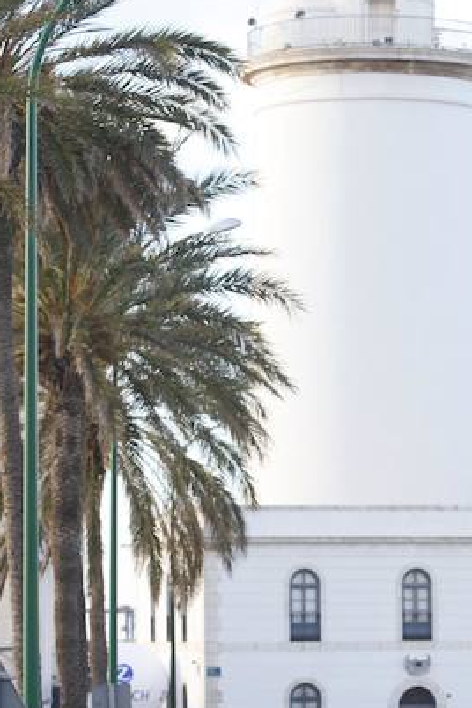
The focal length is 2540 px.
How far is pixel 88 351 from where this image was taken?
107 ft

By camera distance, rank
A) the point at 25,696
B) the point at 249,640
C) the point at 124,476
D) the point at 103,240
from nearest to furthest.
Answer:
the point at 25,696
the point at 103,240
the point at 124,476
the point at 249,640

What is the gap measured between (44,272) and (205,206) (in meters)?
2.24

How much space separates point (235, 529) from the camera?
137ft

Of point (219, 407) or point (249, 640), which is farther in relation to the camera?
point (249, 640)

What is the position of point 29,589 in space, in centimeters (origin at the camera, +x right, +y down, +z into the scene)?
(-198, 225, 2423)

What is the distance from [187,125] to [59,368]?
5413 millimetres

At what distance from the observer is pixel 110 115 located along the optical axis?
28.1m

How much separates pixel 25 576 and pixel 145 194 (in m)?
5.93

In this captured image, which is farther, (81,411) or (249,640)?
(249,640)

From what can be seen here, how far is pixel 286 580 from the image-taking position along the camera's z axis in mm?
72422

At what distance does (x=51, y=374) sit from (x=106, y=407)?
139cm

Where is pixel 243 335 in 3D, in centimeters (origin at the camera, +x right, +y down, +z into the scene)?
(11, -25, 3512)

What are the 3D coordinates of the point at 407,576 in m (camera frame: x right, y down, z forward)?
(4.94, 6.40, 72.70)

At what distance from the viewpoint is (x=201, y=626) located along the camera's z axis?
240 feet

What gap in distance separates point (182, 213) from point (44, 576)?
2246 cm

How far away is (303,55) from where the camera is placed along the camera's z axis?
72.5 meters

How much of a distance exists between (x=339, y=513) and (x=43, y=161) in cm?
4533

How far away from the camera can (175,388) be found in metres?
34.8

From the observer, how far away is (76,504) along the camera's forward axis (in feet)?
104

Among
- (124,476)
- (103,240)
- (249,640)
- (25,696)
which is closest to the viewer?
(25,696)

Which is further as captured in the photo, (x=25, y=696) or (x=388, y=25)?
(x=388, y=25)

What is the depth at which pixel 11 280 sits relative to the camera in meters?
27.8
